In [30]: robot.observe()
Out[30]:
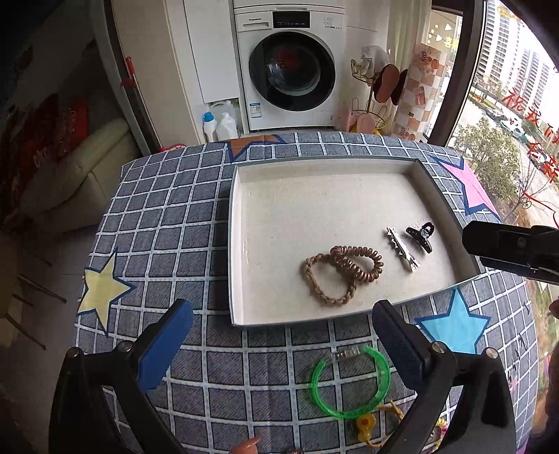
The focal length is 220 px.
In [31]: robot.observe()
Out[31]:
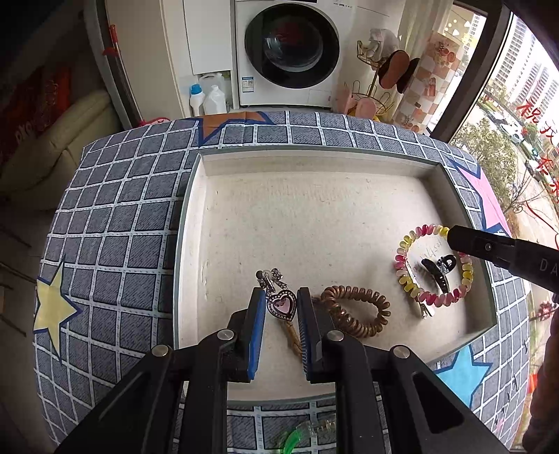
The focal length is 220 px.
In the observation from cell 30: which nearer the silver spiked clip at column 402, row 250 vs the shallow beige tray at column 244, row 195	The silver spiked clip
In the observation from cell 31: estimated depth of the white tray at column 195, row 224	7.1 inches
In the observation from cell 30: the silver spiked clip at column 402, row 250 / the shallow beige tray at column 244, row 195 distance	8.6 inches
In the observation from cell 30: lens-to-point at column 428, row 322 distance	7.5 inches
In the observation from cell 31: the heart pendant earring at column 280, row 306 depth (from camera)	4.8 inches
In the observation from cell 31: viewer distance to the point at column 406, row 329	6.2 inches
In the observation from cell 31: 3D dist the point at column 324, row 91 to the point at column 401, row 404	55.7 inches
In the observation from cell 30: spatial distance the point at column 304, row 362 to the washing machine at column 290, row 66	49.0 inches
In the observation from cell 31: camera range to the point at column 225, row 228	7.5 inches
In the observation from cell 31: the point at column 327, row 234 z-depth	7.6 inches
